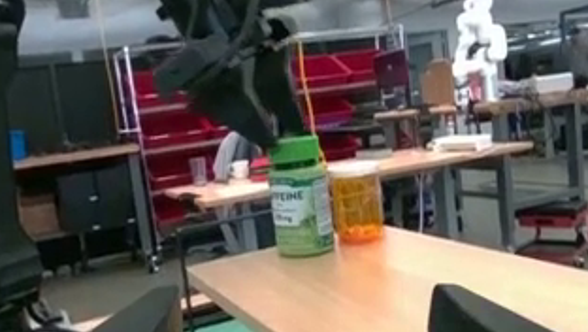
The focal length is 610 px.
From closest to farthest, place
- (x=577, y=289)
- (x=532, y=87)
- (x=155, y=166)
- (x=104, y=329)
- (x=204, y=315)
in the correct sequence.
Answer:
(x=104, y=329), (x=577, y=289), (x=204, y=315), (x=532, y=87), (x=155, y=166)

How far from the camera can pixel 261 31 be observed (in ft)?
1.71

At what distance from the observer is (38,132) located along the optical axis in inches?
158.29

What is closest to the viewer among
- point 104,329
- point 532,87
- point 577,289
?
point 104,329

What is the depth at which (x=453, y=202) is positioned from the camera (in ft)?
11.48

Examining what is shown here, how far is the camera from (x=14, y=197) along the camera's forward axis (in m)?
0.65

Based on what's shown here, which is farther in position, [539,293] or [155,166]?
[155,166]

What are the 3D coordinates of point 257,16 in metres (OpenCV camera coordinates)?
(-0.032, -0.122, 0.506)

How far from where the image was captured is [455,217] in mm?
3531

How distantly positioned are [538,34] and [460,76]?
260.1 cm

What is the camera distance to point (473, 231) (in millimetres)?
3819

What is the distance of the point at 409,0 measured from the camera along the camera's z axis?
5582 millimetres

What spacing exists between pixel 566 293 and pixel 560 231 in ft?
12.23

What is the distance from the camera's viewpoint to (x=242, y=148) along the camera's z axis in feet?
11.45

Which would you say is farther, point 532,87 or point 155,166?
point 155,166

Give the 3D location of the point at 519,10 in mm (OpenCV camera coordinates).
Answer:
(2012, -1393, 5746)

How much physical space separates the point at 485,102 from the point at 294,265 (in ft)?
10.48

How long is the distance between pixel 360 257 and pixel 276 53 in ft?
0.62

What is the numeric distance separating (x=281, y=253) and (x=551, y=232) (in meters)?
3.63

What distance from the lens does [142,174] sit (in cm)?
394.1

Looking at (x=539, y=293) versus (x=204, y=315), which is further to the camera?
(x=204, y=315)

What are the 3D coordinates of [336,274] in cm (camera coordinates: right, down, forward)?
(3.0, 7.9, 44.2)

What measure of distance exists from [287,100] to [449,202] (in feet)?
10.14
